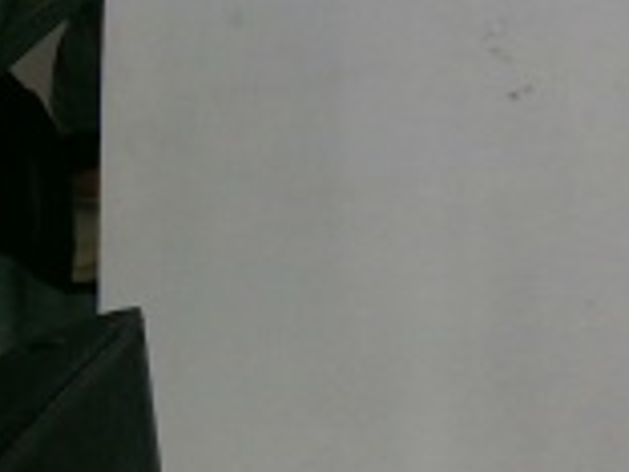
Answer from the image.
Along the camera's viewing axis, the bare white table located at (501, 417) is 23.4 centimetres out.
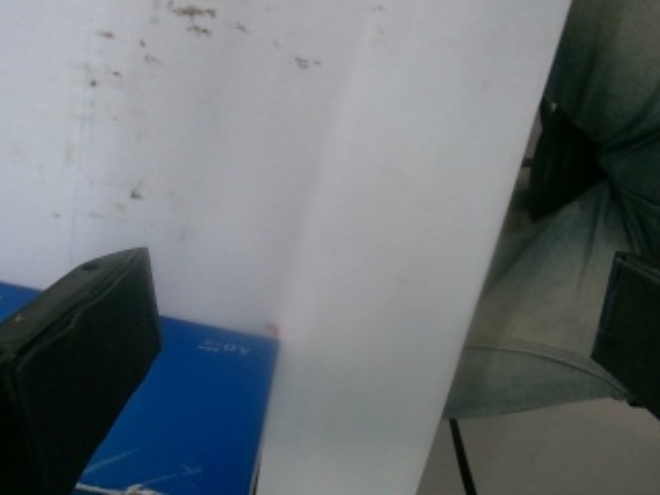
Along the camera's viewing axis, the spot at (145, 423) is 22.0 centimetres out.
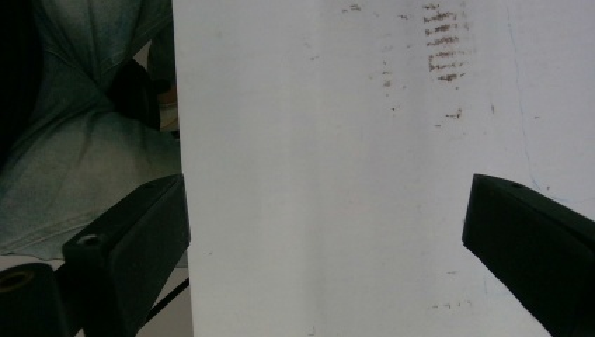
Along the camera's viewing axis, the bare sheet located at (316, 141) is 26.5 centimetres out.
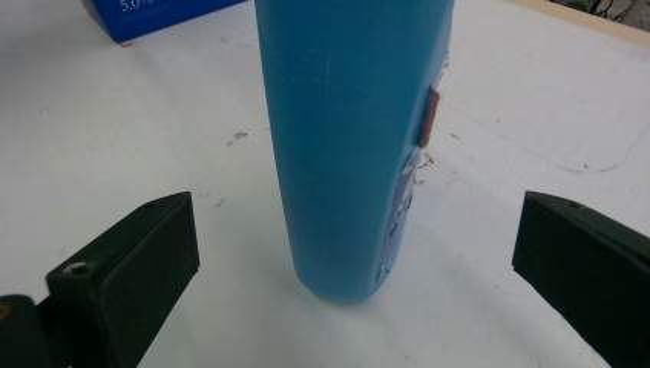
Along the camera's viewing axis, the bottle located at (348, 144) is 8.5 centimetres out.
